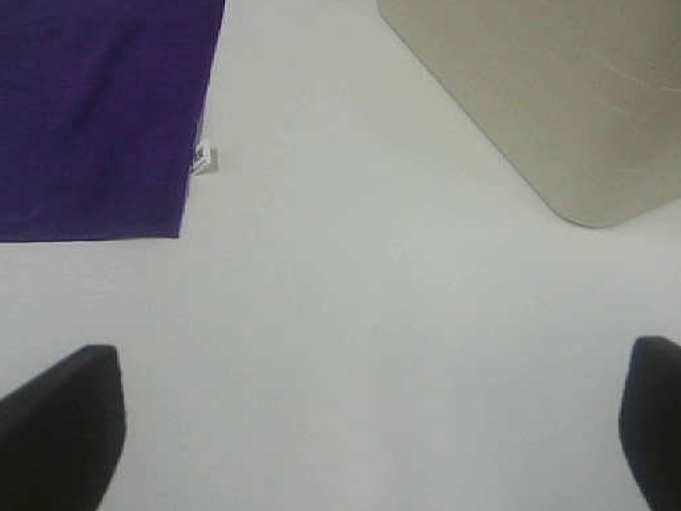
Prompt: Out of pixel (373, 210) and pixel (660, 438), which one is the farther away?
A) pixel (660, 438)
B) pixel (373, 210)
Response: B

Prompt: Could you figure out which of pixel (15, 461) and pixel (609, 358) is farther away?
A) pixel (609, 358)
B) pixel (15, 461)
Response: A

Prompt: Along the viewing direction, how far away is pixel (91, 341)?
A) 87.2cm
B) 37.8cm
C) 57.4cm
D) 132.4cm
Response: B

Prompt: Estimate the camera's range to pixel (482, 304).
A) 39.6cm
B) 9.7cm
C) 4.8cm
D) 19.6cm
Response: A

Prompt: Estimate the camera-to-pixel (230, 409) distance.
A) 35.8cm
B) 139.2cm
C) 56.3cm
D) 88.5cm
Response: A

